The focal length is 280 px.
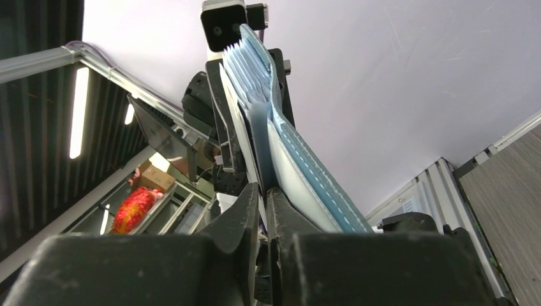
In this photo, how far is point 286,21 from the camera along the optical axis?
56.7 cm

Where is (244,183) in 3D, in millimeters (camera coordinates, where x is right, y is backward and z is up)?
(-31, -372, -36)

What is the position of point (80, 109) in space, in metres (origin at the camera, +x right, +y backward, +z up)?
(-1.781, -2.603, 0.449)

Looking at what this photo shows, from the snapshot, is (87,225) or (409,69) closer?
(409,69)

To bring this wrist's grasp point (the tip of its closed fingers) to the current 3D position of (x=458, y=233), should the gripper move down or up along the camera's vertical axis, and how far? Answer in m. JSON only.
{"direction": "down", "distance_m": 0.113}

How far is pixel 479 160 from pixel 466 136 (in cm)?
6.8

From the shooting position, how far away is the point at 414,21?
0.508 metres

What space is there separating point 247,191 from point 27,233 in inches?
158.26

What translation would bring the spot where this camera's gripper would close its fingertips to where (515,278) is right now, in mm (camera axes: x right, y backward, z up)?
(327, -208, -142)

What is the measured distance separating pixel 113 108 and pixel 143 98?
9.692ft

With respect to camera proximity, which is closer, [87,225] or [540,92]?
[540,92]

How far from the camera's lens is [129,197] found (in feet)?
12.083

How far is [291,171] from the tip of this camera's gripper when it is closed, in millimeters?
32

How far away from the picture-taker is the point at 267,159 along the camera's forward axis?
140 mm

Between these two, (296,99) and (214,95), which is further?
(296,99)

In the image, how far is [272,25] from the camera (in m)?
0.577

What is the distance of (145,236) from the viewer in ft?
0.113

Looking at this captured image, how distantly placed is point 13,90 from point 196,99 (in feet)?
7.965

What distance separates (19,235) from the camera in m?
2.939

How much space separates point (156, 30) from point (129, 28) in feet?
0.251

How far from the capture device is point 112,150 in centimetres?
377.0

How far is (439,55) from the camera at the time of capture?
52.6 centimetres

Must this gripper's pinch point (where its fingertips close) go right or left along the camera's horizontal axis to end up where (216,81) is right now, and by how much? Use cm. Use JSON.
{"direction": "left", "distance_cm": 4.0}

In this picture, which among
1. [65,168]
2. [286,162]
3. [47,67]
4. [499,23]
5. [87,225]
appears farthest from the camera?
[87,225]

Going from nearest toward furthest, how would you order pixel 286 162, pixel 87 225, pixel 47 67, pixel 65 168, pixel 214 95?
pixel 286 162, pixel 214 95, pixel 47 67, pixel 65 168, pixel 87 225

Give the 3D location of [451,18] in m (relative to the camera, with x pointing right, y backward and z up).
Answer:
(0.331, -0.490, 0.249)

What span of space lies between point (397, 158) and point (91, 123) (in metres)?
3.286
